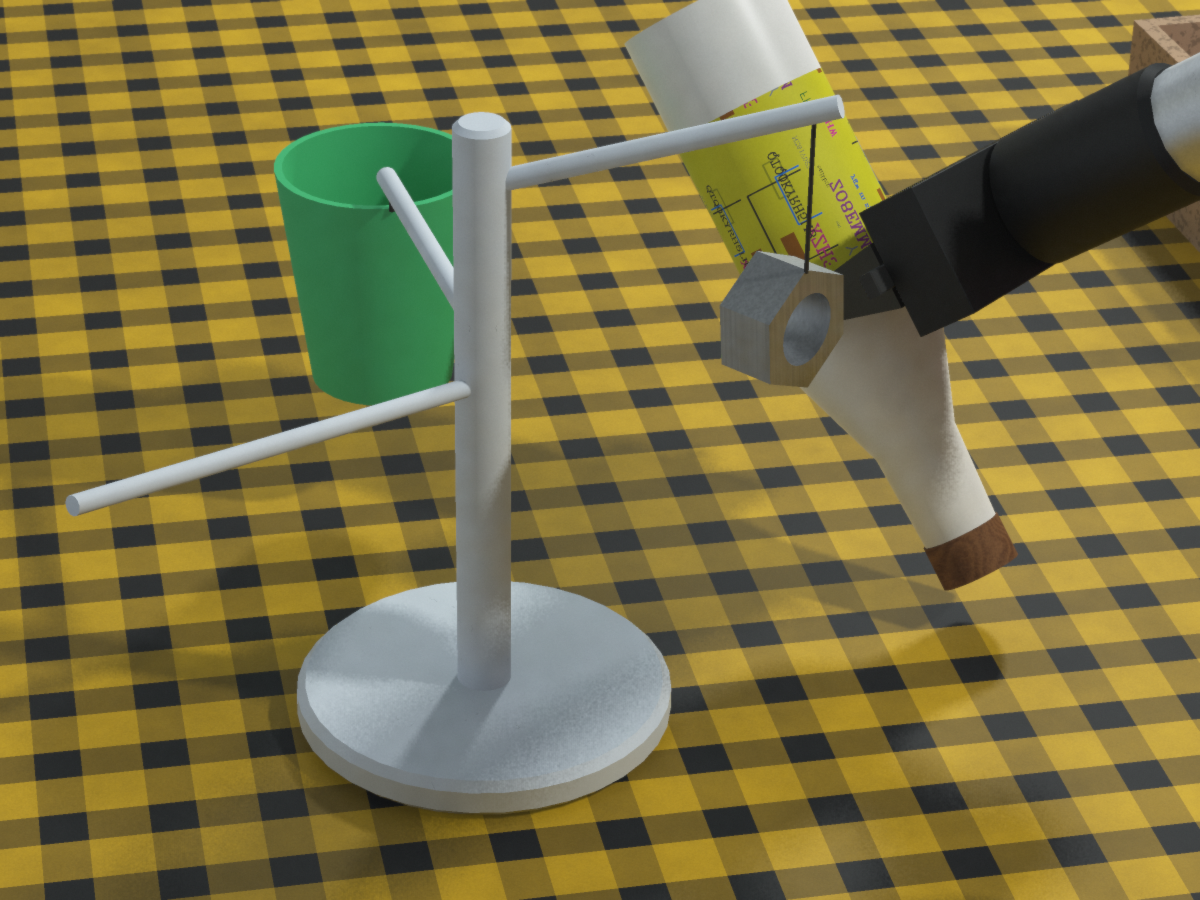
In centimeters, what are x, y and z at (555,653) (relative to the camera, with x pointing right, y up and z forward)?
(-1.6, -7.2, 110.6)

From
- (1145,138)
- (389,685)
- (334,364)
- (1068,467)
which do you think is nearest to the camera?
(1145,138)

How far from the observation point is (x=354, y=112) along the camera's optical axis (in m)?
1.55

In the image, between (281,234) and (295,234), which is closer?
(295,234)

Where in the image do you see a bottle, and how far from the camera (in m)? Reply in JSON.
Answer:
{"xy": [769, 214], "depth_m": 1.112}

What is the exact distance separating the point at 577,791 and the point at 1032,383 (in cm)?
35.7

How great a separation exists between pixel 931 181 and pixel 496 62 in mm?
597

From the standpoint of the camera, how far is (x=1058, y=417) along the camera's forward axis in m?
1.29

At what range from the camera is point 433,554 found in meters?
1.19

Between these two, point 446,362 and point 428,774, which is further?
point 446,362

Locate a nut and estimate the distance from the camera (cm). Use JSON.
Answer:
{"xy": [781, 319], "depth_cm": 98.9}

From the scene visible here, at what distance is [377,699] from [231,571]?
0.12m

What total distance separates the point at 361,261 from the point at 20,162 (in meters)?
0.40

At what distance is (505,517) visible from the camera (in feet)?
3.46

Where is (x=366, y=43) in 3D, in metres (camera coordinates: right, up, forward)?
(-0.122, 0.212, 1.627)

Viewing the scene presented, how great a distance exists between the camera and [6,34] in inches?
64.20

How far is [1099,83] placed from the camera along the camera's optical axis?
159.5 centimetres

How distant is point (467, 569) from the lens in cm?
106.3

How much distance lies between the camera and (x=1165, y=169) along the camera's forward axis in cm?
102.0
